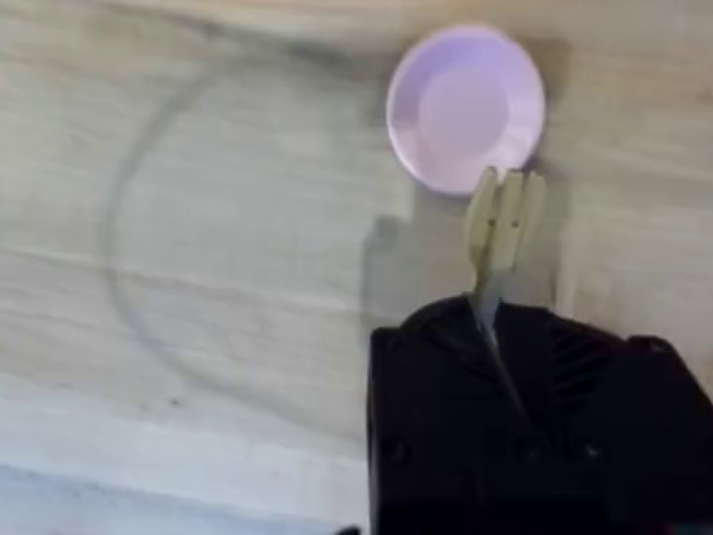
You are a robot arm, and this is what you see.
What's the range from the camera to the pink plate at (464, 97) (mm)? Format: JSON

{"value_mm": 278}

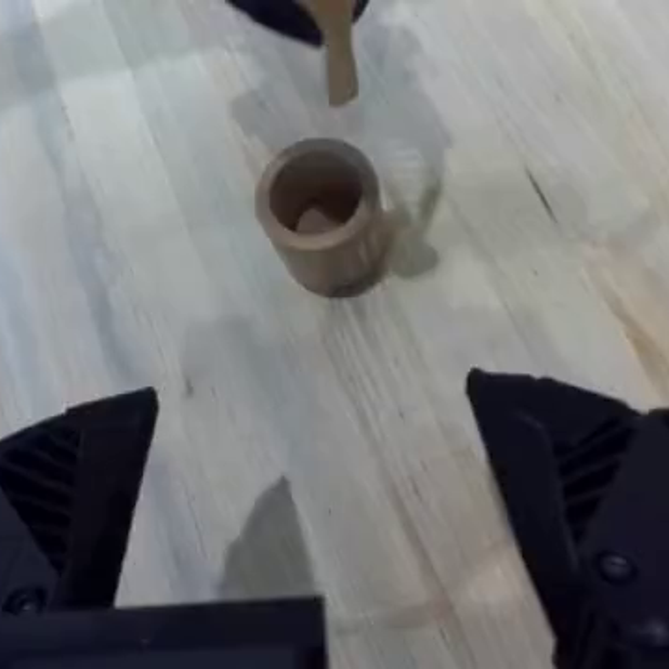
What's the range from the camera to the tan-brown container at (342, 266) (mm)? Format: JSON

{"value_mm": 328}

